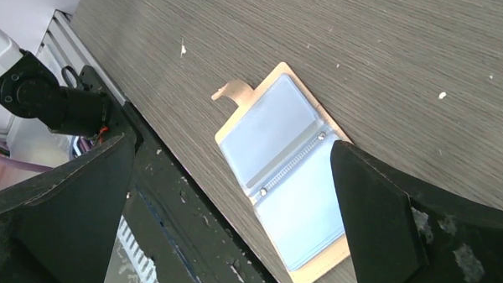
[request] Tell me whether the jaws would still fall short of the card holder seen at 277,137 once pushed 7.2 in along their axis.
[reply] No
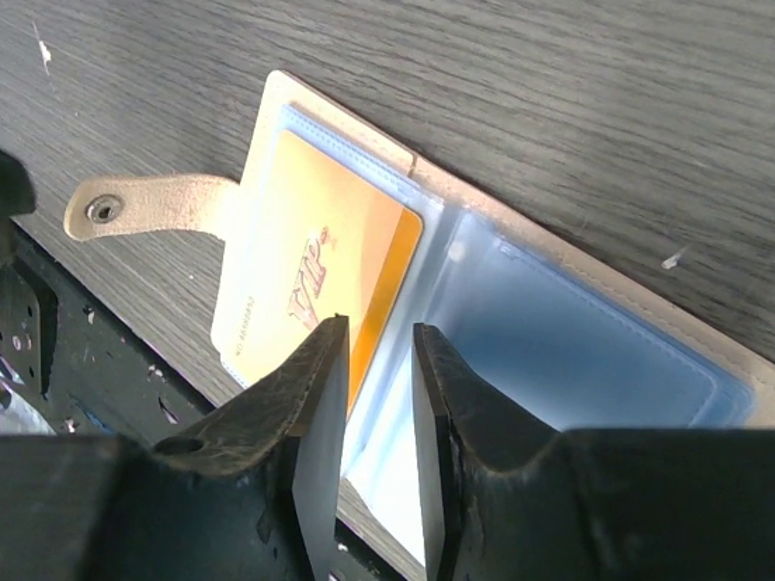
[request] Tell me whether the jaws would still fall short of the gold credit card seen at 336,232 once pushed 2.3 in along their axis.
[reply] No
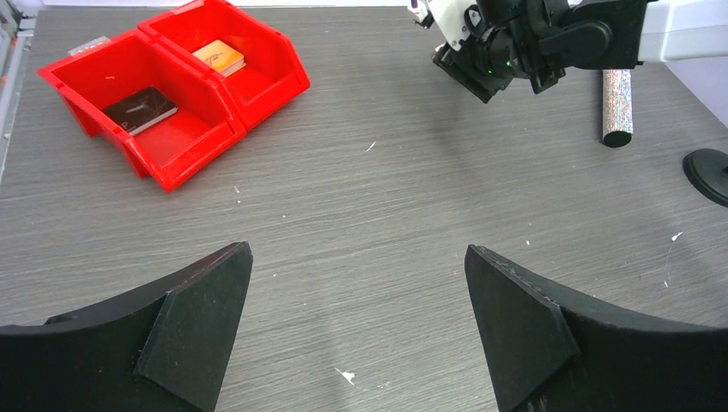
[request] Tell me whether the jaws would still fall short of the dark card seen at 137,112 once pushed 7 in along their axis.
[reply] Yes
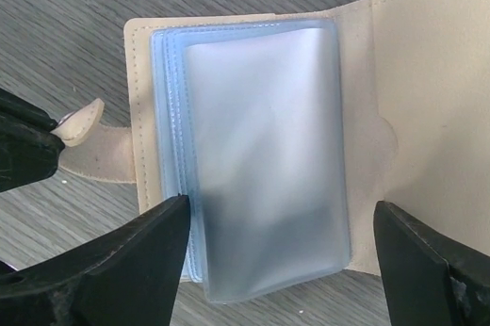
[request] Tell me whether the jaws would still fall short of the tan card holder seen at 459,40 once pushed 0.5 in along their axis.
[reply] Yes
